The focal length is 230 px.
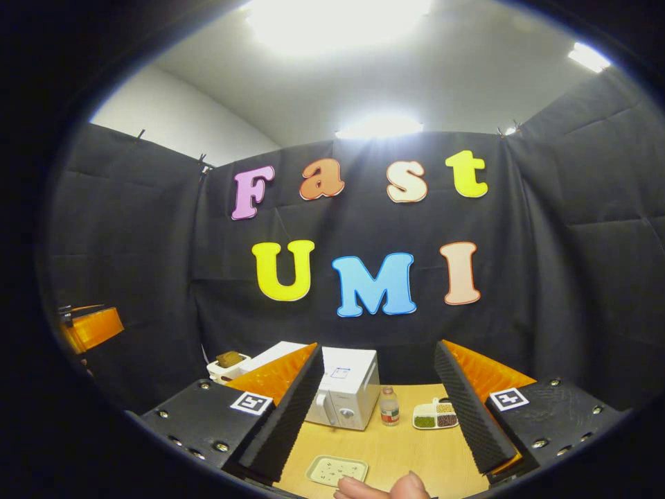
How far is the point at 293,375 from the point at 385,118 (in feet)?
9.921

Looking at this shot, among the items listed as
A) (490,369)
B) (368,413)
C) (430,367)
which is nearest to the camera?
(490,369)

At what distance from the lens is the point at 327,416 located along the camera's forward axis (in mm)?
465

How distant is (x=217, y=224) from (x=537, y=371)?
165.5 centimetres

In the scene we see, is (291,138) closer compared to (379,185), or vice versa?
(379,185)

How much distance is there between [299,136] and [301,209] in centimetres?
261.9

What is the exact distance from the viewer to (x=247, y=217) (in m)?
1.056

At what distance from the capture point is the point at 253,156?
114.7 centimetres

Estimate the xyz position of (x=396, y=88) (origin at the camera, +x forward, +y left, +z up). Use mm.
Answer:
(1722, -559, 1982)

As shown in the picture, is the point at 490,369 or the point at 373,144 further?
the point at 373,144

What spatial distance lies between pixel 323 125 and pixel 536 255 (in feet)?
9.818

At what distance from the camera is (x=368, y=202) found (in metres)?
0.902

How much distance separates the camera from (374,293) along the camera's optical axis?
806 millimetres

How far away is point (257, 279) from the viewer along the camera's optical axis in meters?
0.993

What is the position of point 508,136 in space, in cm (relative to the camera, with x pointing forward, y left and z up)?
(73.2, -86.0, 68.7)

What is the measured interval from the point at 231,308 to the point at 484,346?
45.65 inches

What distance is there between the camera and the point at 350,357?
0.640m

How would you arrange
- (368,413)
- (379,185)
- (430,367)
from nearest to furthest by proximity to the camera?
(368,413) → (430,367) → (379,185)

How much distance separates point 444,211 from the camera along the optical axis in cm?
80.4

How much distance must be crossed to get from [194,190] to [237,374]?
114.3 cm

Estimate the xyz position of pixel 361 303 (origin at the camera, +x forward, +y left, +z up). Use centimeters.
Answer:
(82.5, -10.6, -23.7)

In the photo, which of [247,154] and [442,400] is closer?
[442,400]

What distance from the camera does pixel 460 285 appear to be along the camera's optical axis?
71.1 cm
